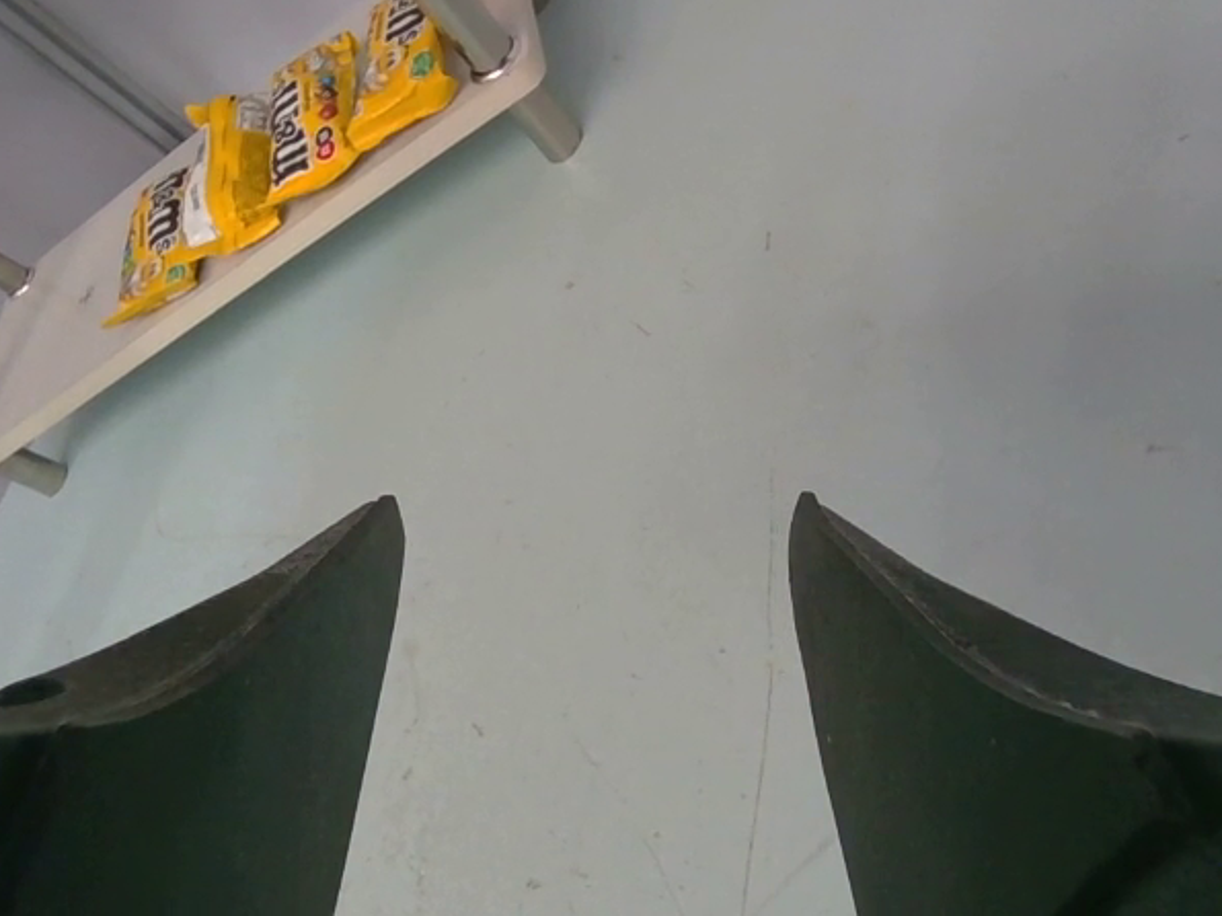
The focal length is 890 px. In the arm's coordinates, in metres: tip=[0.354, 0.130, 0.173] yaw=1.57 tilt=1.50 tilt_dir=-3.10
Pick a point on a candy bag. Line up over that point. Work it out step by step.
Candy bag: at (319, 79)
Spot straight below the gripper: (889, 740)
Gap right in the picture ≈ -0.225 m
Gap up in the picture ≈ 0.376 m
Picture right, in the arm's axes = (cos(yaw), sin(yaw)) = (cos(1.57), sin(1.57)) = (0.001, 1.000)
Picture up, in the arm's axes = (-sin(yaw), cos(yaw)) = (-1.000, 0.001)
Move = gap right * picture right + gap up * picture up = -0.225 * (0.001, 1.000) + 0.376 * (-1.000, 0.001) = (-0.376, -0.225) m
Target = tip + move = (0.354, 0.130) + (-0.376, -0.225) = (-0.022, -0.095) m
Distance to move = sqrt((-0.376)^2 + (-0.225)^2) = 0.438 m
Lined up before moving (within 0.02 m)? 0.438 >= 0.02, so no
